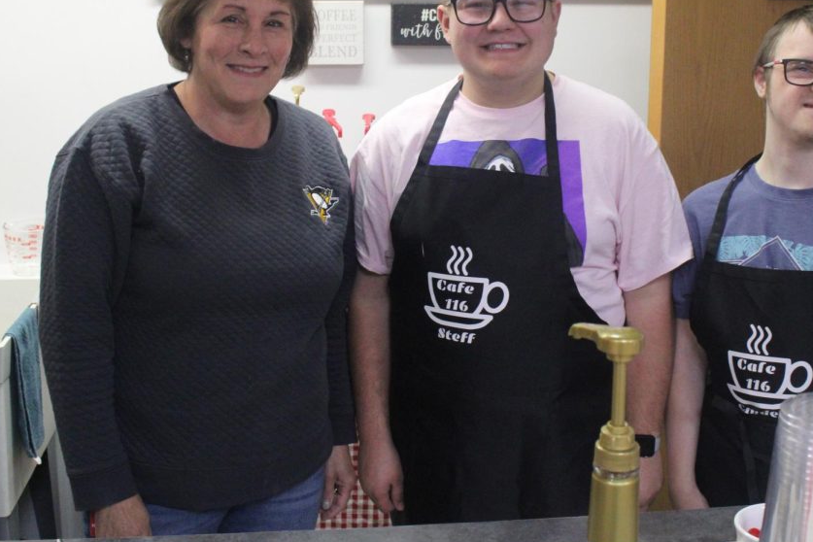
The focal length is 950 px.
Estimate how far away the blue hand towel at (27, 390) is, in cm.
224.2
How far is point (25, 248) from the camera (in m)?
2.758
